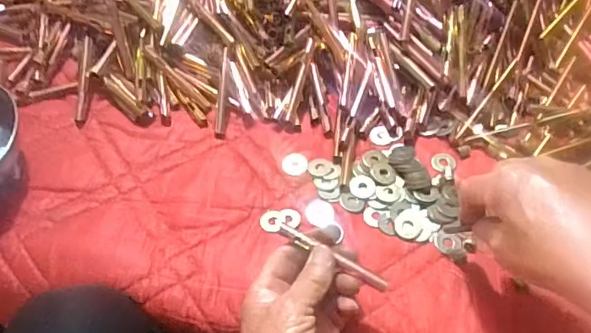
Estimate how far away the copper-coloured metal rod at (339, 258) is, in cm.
36.4
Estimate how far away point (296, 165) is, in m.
0.468
